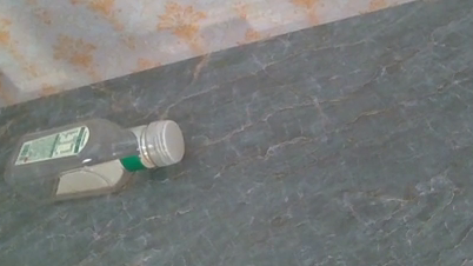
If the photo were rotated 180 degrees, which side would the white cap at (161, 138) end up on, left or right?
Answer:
right
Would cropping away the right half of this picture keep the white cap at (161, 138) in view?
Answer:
yes
